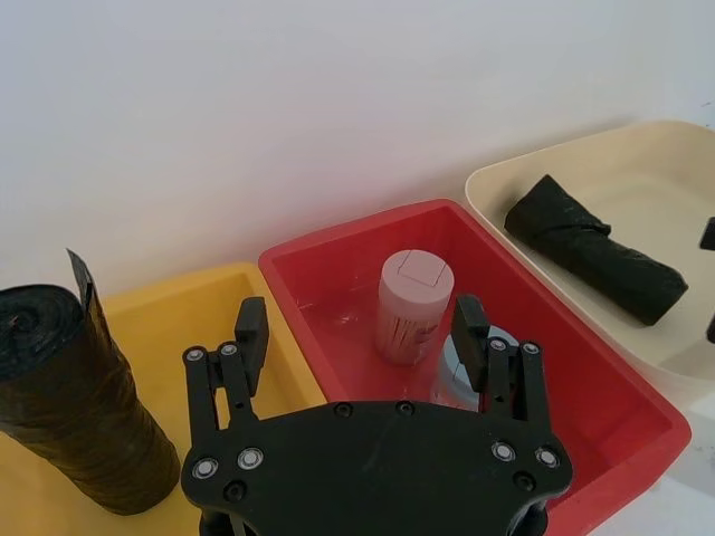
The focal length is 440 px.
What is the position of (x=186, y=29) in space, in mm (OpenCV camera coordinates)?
(-92, -130, 235)

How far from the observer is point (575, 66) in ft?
1.460

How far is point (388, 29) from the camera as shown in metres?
0.305

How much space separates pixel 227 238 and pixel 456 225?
0.659 feet

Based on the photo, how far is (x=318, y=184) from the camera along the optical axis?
1.160ft

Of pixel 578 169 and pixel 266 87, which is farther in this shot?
pixel 578 169

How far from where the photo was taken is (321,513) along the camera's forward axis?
0.093m

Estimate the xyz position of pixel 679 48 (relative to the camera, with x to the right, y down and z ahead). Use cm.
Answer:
(38.2, -26.2, 51.5)

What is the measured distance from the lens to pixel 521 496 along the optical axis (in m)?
0.096

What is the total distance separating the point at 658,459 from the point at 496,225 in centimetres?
27.9

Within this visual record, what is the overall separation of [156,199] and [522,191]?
370mm

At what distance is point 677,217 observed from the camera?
1.770 feet

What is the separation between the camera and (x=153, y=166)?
0.268 m

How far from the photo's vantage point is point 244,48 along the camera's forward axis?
25.8 centimetres

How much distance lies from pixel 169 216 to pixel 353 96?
0.156m

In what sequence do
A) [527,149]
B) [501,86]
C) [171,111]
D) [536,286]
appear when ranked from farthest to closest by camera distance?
[527,149] > [501,86] > [536,286] > [171,111]

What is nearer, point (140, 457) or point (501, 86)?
point (140, 457)
